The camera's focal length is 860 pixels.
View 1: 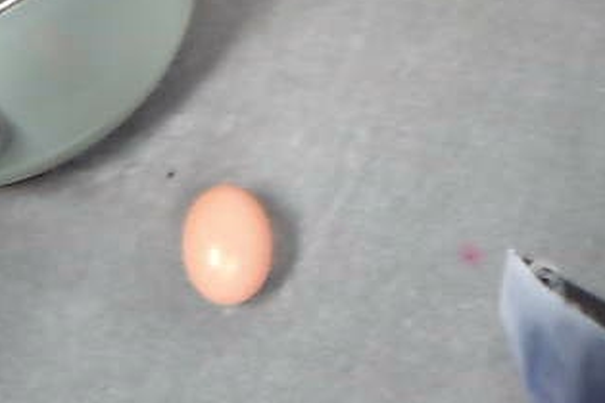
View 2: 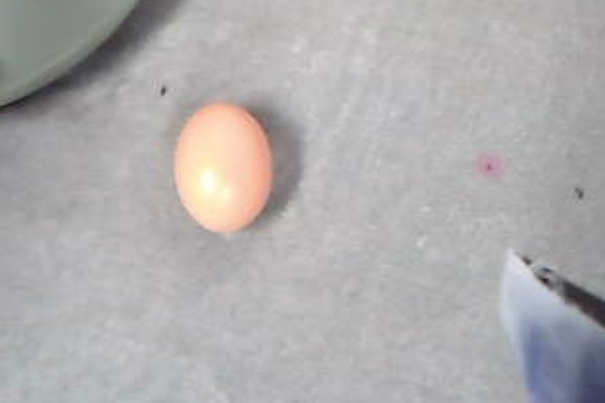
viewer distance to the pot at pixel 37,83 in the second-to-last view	40 cm
